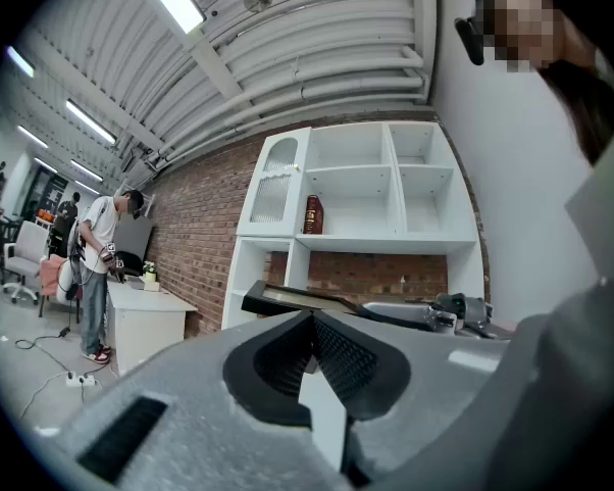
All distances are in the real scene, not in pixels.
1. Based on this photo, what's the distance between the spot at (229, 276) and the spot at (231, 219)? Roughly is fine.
About 67cm
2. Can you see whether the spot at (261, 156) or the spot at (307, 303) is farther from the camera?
The spot at (261, 156)
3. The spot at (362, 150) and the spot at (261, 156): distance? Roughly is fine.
About 59cm
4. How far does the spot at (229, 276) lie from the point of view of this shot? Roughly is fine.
About 64cm
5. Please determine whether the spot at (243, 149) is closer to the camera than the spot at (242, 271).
No
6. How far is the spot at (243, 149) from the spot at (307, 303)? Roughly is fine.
About 179cm
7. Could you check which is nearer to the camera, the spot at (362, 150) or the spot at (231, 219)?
The spot at (362, 150)
